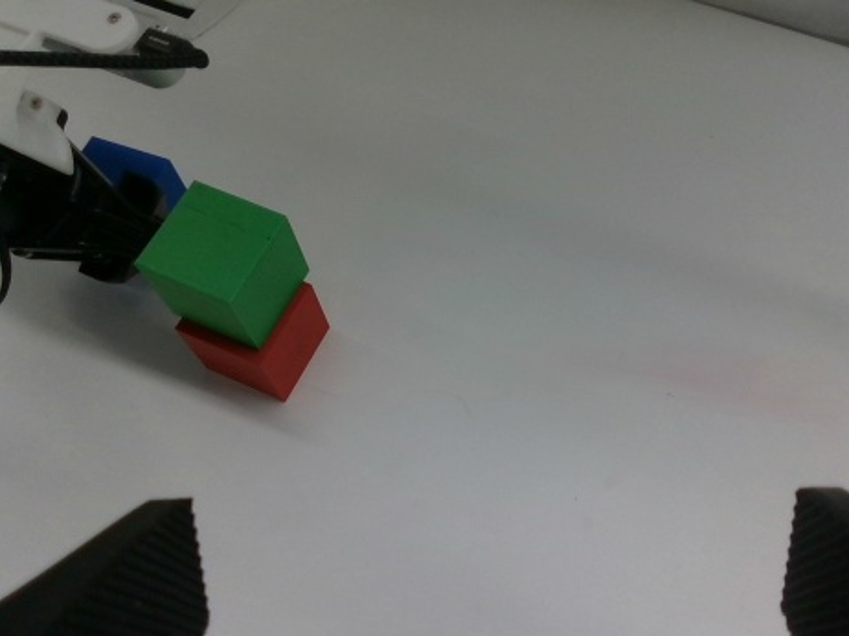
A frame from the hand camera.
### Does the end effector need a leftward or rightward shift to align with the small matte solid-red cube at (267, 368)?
left

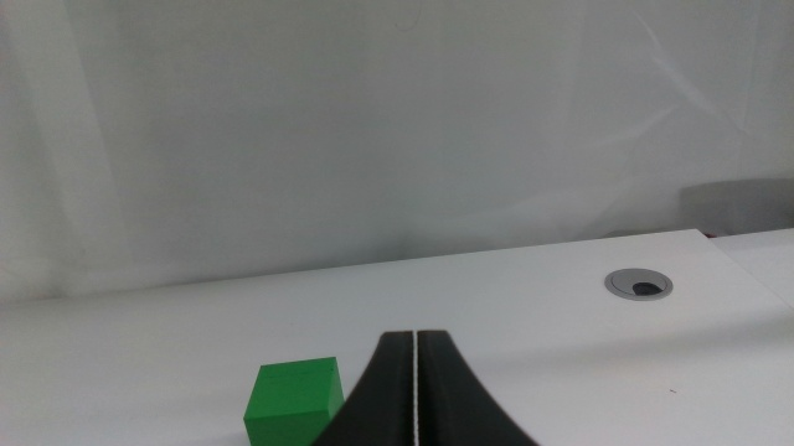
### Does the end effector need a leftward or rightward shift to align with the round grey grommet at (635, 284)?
right

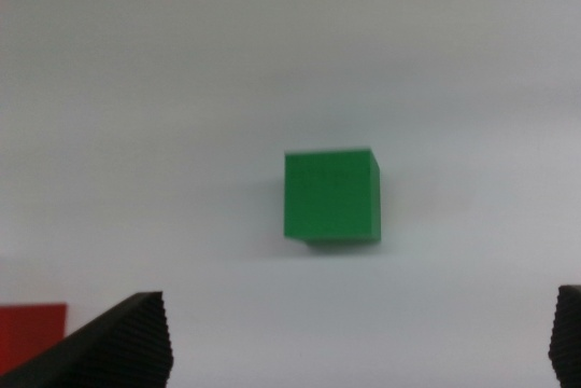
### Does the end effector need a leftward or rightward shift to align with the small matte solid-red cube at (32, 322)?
left

